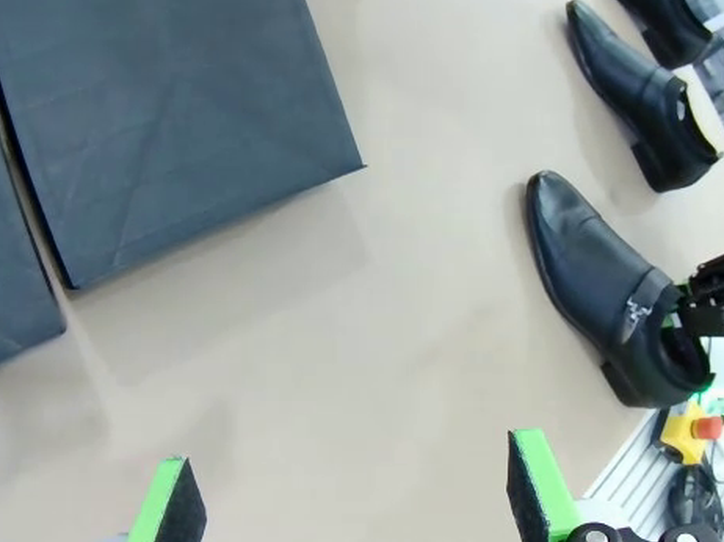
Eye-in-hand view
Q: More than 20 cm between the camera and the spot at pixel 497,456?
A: Yes
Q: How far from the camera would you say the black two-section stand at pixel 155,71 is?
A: 32.0 cm
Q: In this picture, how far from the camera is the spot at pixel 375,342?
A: 44.2 cm
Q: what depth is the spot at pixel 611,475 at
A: 71.3 cm
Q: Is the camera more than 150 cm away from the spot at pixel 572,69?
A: No
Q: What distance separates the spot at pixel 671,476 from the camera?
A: 77.6 cm
